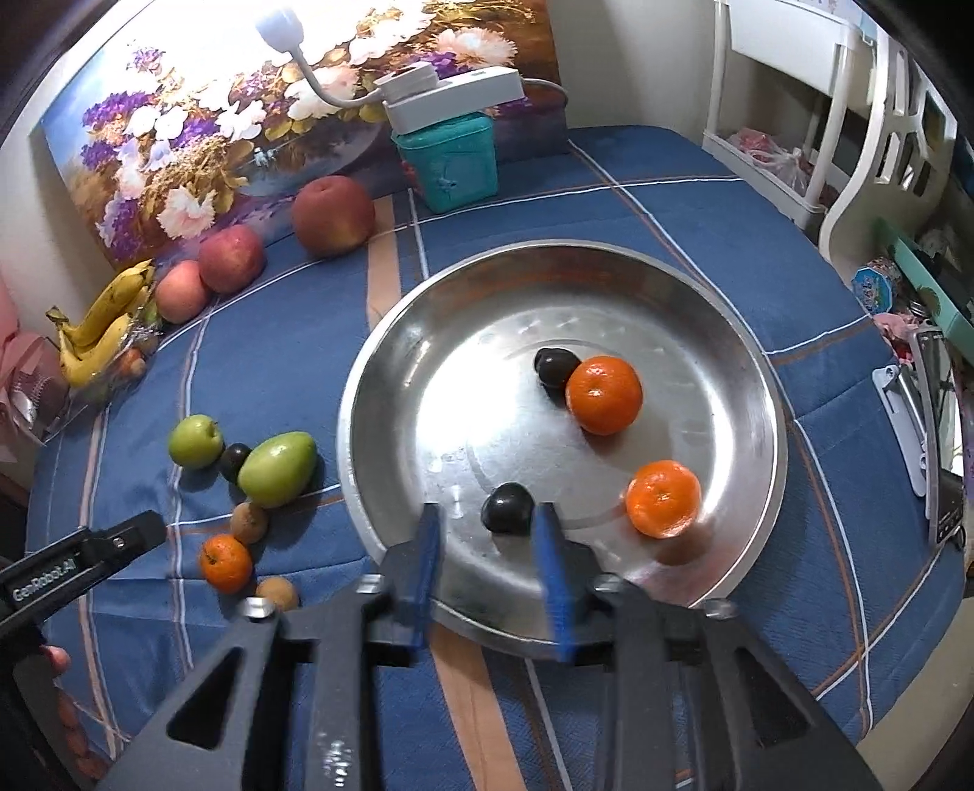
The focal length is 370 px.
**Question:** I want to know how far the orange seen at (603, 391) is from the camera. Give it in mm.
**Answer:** I'd say 168 millimetres.

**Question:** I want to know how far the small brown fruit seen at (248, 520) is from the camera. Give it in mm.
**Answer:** I'd say 182 millimetres.

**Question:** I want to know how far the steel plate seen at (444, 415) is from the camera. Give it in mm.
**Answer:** I'd say 211 millimetres.

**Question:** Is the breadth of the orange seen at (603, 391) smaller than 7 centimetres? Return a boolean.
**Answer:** true

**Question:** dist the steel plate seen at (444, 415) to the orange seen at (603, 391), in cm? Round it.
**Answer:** roughly 9 centimetres

